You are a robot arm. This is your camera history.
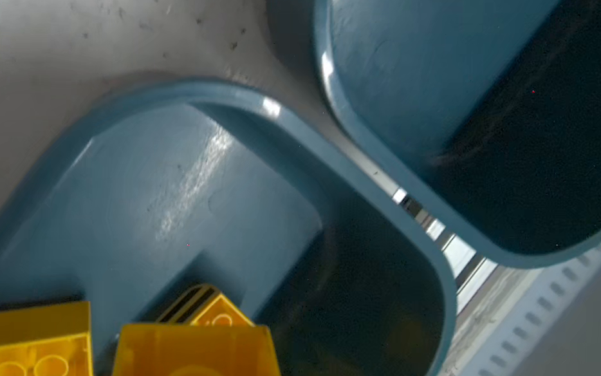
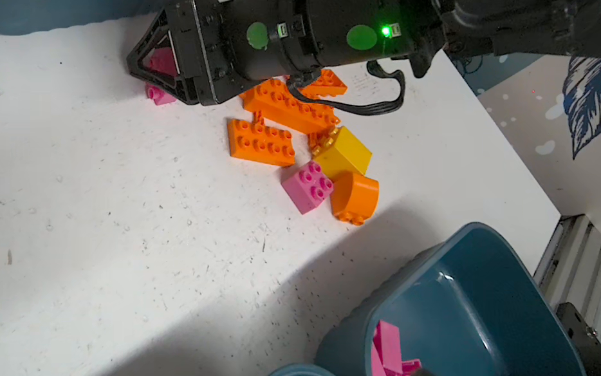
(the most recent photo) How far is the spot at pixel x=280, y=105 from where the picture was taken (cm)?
Roughly 40.7 cm.
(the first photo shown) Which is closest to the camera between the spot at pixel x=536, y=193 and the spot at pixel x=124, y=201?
The spot at pixel x=124, y=201, I think.
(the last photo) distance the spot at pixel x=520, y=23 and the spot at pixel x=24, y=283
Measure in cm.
Best guess: 27.7 cm.
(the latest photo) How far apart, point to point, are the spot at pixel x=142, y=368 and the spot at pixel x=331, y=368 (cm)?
About 12.9 cm apart.
